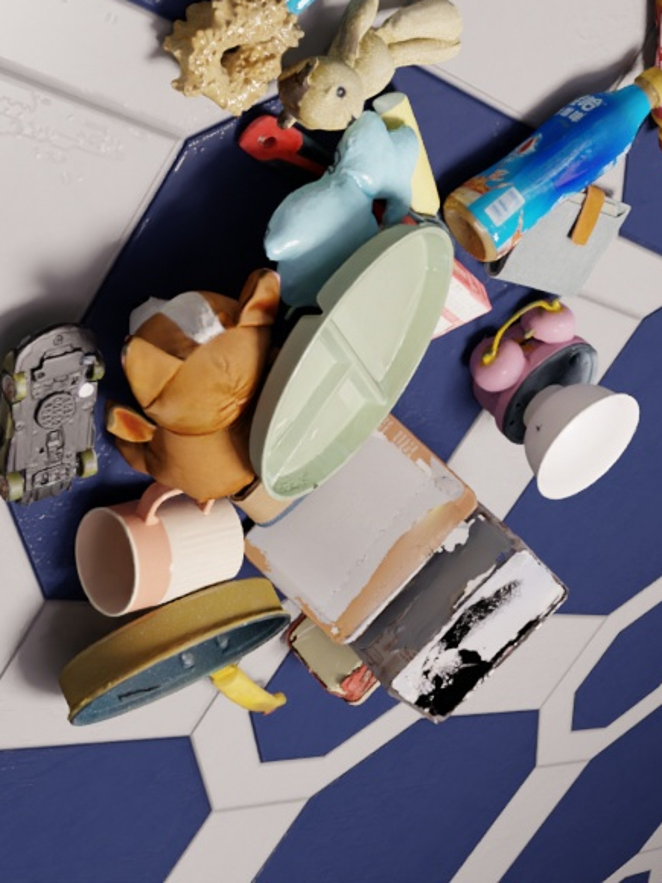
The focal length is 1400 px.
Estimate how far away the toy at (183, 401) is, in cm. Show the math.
Edge pixels: (262, 269), (232, 500)
Actual size ≈ 16.3 cm
Size in the image = √((262 − 232)² + (500 − 269)²) = 233 px
Distance from the camera = focal length × actual size / size in the image = 1400 × 16.3 / 233 = 97.9 cm
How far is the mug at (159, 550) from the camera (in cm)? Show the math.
Edge pixels: (77, 573), (239, 515)
Actual size ≈ 13.3 cm
Size in the image = √((239 − 77)² + (573 − 515)²) = 172 px
Distance from the camera = focal length × actual size / size in the image = 1400 × 13.3 / 172 = 108.3 cm
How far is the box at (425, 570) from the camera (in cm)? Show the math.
Edge pixels: (258, 520), (450, 713)
Actual size ≈ 23.9 cm
Size in the image = √((450 − 258)² + (713 − 520)²) = 272 px
Distance from the camera = focal length × actual size / size in the image = 1400 × 23.9 / 272 = 123.0 cm
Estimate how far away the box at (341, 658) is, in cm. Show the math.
Edge pixels: (465, 524), (357, 706)
Actual size ≈ 20.3 cm
Size in the image = √((465 − 357)² + (706 − 524)²) = 212 px
Distance from the camera = focal length × actual size / size in the image = 1400 × 20.3 / 212 = 134.1 cm
